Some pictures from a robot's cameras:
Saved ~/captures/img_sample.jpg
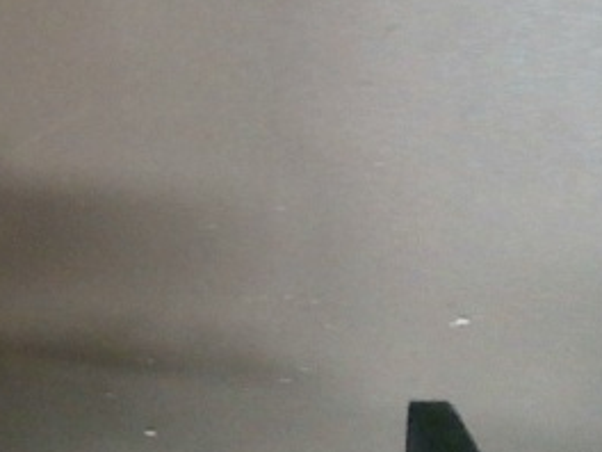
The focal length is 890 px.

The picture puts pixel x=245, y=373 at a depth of 28 cm.
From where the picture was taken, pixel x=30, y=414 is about 29 cm away.
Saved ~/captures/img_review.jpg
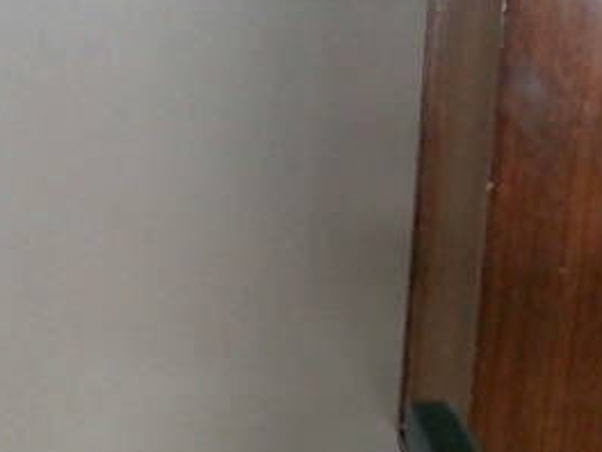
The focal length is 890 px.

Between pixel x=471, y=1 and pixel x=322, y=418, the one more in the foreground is pixel x=471, y=1.
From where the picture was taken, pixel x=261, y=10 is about 61 cm away.
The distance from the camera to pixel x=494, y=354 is 45 cm.
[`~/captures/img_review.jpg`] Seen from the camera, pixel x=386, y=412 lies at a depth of 68 cm.
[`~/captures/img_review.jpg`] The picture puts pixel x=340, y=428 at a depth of 69 cm.
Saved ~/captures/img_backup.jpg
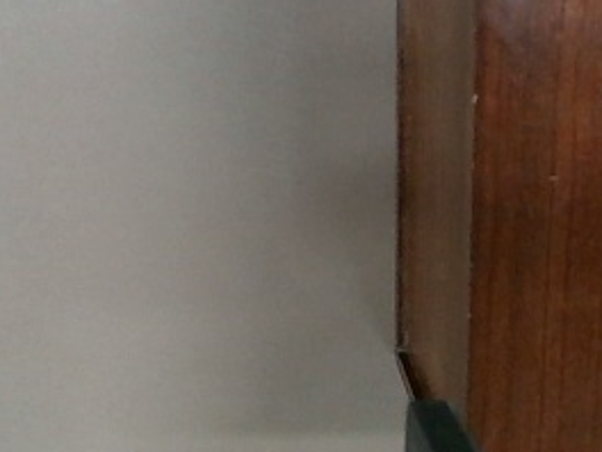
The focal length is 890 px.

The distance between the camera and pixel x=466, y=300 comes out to 44 cm.
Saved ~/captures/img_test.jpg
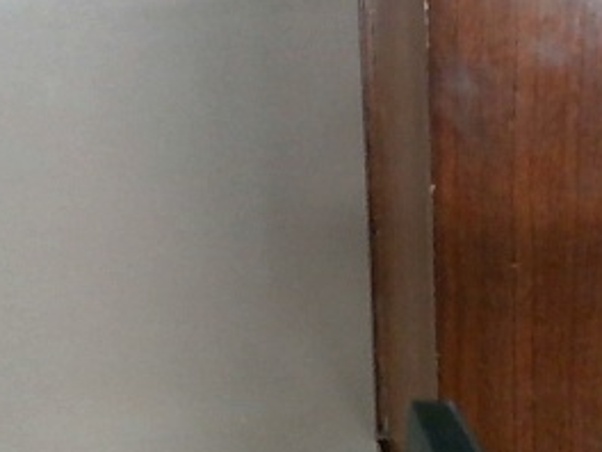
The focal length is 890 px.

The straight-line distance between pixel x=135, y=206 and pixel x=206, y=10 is 15 cm.
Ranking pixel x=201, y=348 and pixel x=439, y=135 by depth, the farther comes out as pixel x=201, y=348.
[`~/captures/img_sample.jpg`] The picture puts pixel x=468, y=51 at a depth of 27 cm.
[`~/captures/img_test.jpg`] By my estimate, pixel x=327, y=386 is 66 cm from the camera.
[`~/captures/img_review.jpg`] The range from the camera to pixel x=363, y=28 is 61 cm.
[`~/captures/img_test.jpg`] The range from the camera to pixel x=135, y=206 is 62 cm.
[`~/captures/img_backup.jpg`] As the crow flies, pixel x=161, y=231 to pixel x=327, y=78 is 16 cm.
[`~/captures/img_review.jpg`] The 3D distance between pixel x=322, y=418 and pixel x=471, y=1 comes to 34 cm.
